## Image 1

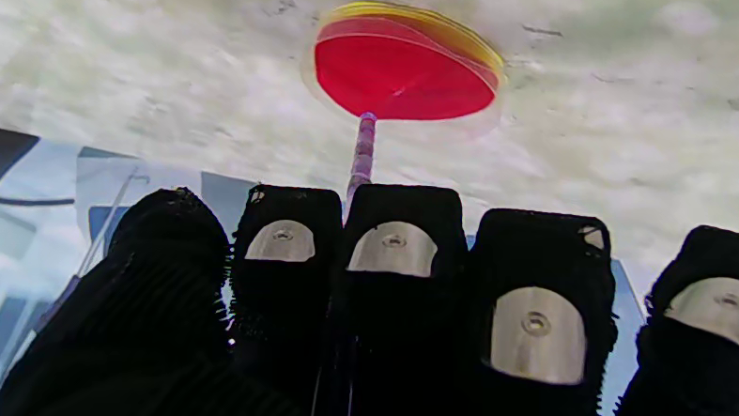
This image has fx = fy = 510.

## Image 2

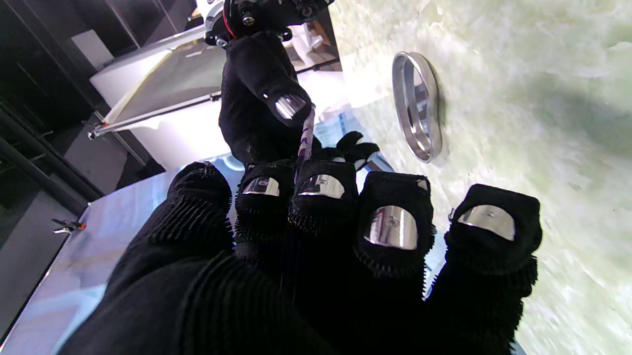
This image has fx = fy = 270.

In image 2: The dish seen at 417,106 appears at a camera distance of 0.461m.
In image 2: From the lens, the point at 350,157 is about 0.208m away.
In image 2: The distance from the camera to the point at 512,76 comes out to 0.250m.
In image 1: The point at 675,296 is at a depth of 0.073m.
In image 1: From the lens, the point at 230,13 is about 0.219m away.
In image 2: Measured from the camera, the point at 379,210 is 0.078m away.
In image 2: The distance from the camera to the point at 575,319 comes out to 0.287m.
